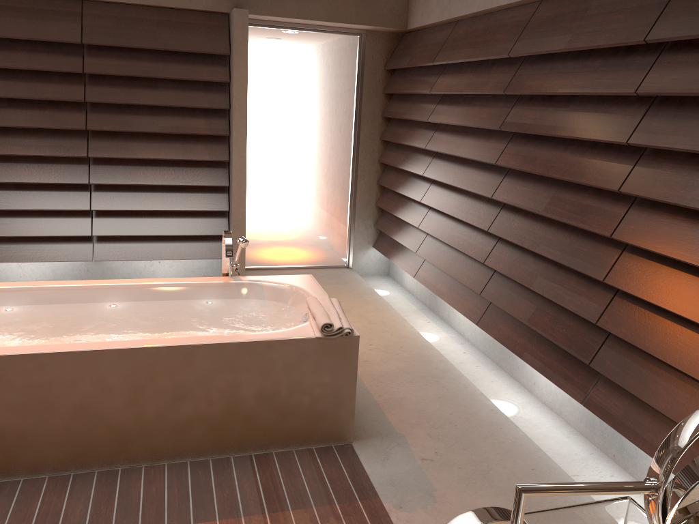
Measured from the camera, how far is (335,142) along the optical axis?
5085mm

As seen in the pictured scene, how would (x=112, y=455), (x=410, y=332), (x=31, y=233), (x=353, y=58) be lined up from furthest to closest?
1. (x=353, y=58)
2. (x=31, y=233)
3. (x=410, y=332)
4. (x=112, y=455)

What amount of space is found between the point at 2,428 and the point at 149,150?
8.55 ft

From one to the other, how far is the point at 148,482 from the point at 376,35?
12.7 feet

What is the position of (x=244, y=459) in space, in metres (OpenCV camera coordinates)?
(-0.43, 0.80, 2.46)

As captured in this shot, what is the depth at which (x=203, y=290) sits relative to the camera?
309cm

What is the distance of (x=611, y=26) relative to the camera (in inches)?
98.5

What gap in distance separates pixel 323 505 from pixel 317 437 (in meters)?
0.40

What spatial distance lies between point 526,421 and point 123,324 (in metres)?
2.00

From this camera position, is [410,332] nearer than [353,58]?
Yes

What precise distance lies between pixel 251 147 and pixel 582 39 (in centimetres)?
289

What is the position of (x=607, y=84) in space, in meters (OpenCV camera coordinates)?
(1.06, -0.73, 2.50)

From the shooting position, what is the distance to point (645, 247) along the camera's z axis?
7.52 ft

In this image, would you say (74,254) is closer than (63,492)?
No

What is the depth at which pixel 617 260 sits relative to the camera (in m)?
2.52

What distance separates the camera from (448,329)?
423 centimetres

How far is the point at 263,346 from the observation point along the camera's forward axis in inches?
94.4

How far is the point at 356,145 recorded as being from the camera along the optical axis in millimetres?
5109

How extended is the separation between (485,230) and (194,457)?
2.10 m

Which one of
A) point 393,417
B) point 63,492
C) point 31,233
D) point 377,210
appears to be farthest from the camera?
point 377,210

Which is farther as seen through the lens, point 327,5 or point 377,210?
point 377,210

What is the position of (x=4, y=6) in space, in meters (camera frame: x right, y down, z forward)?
(-2.26, -1.68, 3.97)

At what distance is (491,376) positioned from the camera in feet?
11.6
